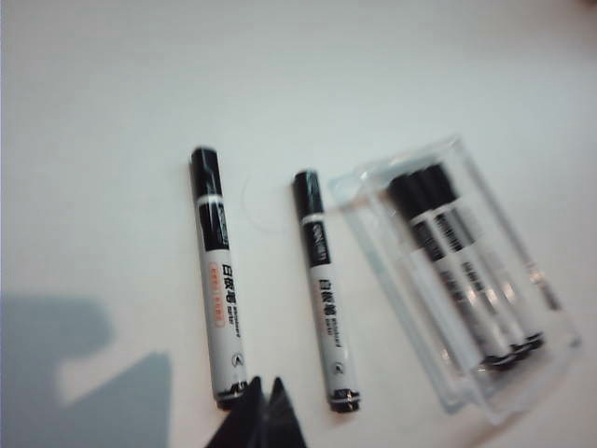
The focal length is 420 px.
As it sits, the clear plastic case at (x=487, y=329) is 0.021 meters tall.
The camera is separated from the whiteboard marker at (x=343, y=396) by 0.224 meters.
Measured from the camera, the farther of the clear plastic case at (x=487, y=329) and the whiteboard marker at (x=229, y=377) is the clear plastic case.
